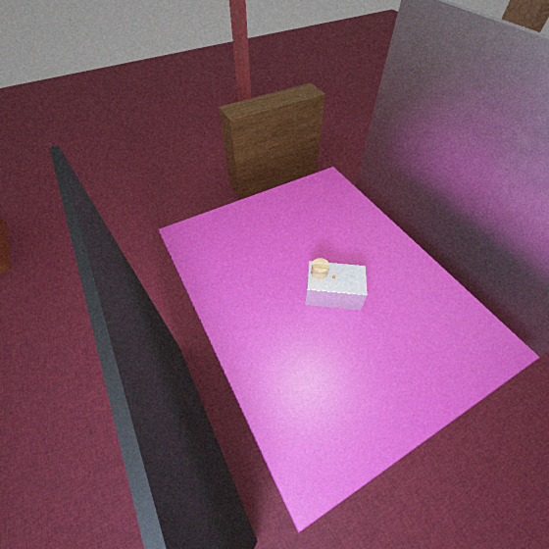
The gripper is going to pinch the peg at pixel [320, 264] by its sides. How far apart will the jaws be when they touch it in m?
around 0.046 m
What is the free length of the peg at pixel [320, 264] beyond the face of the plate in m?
around 0.036 m
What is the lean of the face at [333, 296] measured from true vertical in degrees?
around 2°
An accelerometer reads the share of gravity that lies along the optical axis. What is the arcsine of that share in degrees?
around 54°
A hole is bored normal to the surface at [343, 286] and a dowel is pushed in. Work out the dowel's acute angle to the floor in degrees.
around 90°
